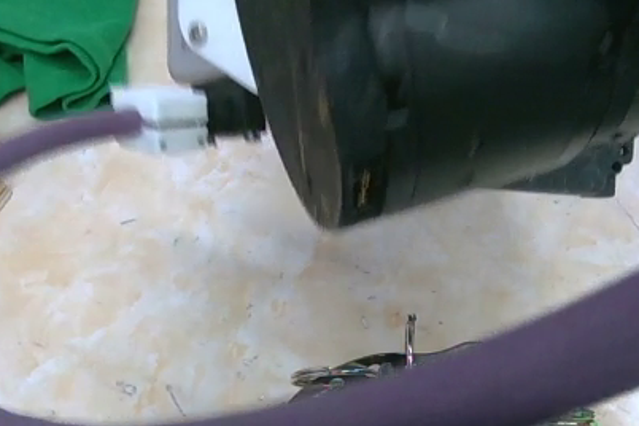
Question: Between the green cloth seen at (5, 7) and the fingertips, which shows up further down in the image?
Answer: The fingertips

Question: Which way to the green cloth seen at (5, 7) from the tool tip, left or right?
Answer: Left

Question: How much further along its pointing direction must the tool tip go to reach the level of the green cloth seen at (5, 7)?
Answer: 27.5 cm

